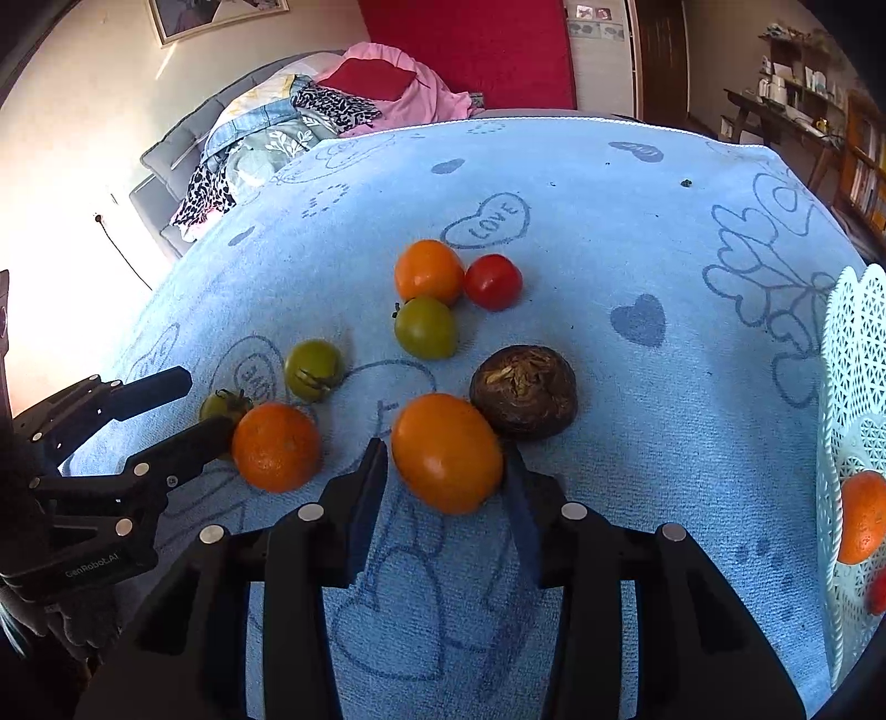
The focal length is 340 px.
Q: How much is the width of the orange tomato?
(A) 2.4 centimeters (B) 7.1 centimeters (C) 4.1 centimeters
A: C
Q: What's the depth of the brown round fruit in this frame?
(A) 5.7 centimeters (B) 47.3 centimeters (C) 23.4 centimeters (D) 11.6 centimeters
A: D
